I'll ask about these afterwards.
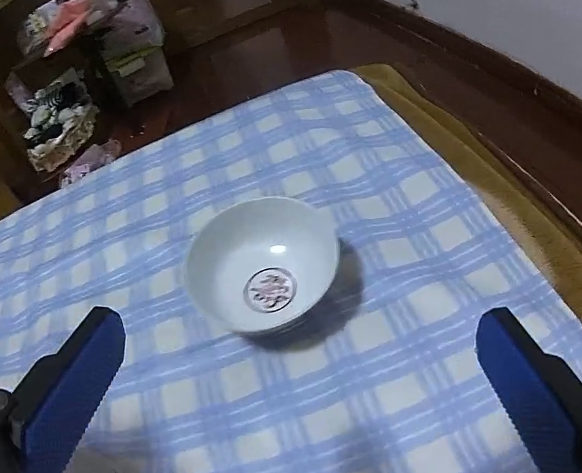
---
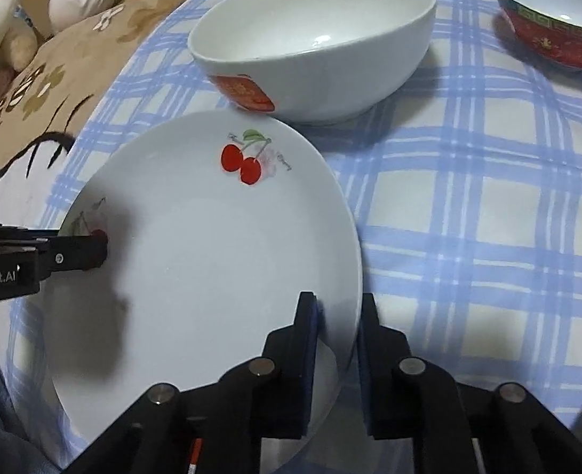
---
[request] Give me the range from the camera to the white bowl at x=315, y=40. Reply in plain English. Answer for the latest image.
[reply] About 190 mm.
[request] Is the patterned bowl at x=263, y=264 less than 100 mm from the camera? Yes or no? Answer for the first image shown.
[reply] no
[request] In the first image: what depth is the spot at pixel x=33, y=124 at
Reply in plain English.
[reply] The camera is 1227 mm from the spot at pixel x=33, y=124.
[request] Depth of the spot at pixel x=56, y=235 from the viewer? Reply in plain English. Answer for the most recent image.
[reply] Roughly 168 mm.
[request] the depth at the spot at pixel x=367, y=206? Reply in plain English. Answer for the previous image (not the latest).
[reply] Roughly 368 mm from the viewpoint.
